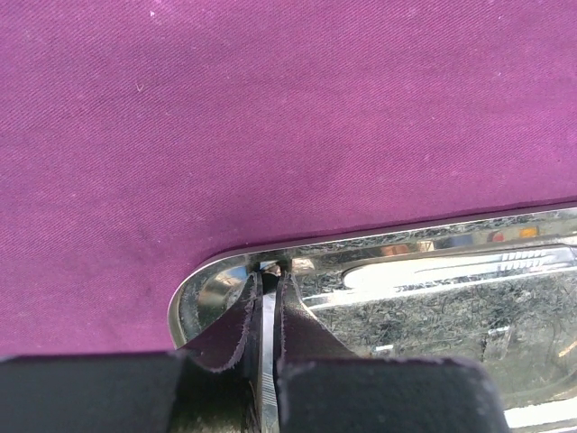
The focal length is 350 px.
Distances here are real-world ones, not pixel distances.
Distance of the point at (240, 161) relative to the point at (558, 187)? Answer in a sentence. Going straight from the point at (558, 187) to the point at (240, 161) covers 12.8 cm.
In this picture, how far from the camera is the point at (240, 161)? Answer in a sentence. Relative to the camera, the point at (240, 161) sits at a depth of 12.6 cm.
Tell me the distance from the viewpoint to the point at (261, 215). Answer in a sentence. Seen from the camera, the point at (261, 215) lies at a depth of 13.6 cm.
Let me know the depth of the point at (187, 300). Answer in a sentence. The point at (187, 300) appears at a camera distance of 14.9 cm.
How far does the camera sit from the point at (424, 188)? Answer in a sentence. The estimated depth of the point at (424, 188) from the camera is 13.6 cm.
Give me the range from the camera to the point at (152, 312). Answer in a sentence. The point at (152, 312) lies at roughly 15.4 cm from the camera.
